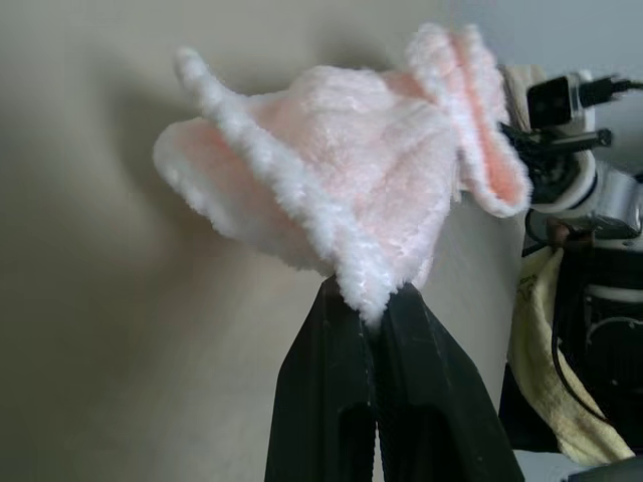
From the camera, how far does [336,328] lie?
0.069 meters

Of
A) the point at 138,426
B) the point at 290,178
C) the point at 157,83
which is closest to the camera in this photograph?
the point at 290,178

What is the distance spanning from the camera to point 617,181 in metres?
0.337

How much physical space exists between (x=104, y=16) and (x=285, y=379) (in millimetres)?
149

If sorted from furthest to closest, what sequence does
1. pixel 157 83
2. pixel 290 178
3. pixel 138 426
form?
pixel 157 83 → pixel 138 426 → pixel 290 178

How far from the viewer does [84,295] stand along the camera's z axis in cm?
11.1

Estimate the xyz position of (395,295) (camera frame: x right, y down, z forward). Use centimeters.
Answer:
(1.4, 1.0, 7.5)

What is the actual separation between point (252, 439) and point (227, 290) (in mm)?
53

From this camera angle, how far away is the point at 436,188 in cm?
11.0

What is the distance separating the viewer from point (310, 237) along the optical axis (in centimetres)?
7.8

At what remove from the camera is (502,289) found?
41.4 centimetres

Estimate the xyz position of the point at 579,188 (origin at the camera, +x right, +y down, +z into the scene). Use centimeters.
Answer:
(20.9, -4.4, 31.7)

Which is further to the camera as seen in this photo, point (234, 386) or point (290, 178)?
point (234, 386)

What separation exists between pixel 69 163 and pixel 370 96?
0.323ft

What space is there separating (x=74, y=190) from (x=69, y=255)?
2.0cm

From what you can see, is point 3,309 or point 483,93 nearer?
point 3,309

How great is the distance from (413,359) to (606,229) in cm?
40.0

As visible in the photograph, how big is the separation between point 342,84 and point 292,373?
0.319ft

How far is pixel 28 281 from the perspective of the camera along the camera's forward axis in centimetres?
10.3

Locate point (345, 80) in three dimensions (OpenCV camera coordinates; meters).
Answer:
(0.008, -0.054, 0.131)

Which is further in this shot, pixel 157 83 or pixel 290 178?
pixel 157 83

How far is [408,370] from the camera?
0.208ft

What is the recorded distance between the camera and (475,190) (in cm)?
18.4
